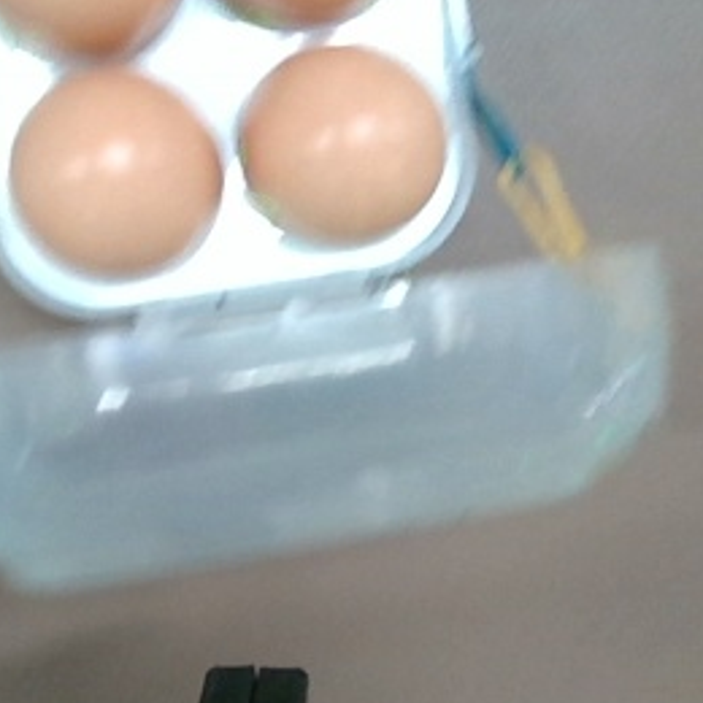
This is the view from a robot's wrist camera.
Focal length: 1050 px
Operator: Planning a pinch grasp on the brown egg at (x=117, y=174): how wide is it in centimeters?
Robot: Around 3.8 centimeters, I'd say.
